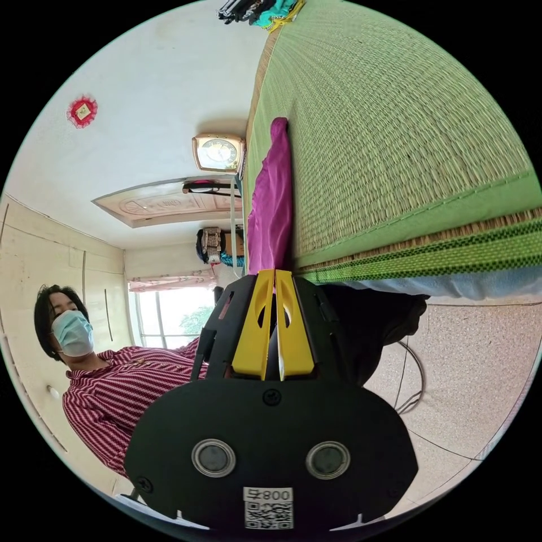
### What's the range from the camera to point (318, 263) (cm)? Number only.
12.3

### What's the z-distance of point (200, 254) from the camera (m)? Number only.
1.749

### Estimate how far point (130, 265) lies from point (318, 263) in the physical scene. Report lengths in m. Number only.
3.081

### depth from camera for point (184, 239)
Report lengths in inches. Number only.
84.7

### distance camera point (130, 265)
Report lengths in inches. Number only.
81.2

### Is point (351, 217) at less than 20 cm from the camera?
Yes

